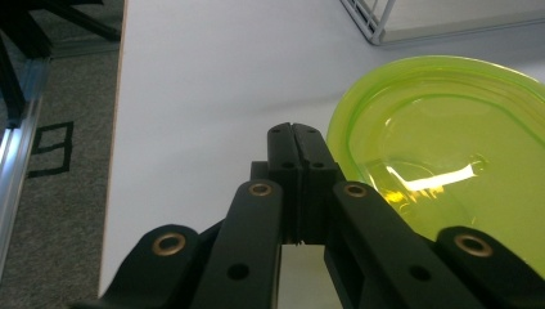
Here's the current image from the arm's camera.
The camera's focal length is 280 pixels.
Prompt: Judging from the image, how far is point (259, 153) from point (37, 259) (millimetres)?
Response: 960 millimetres

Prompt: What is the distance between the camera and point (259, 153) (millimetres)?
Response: 167 millimetres

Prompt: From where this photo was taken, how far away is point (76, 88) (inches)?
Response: 43.8 inches

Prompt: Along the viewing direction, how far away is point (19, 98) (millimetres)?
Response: 1055 millimetres

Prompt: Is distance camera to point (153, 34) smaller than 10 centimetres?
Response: no

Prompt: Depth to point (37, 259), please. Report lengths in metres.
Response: 0.793 metres

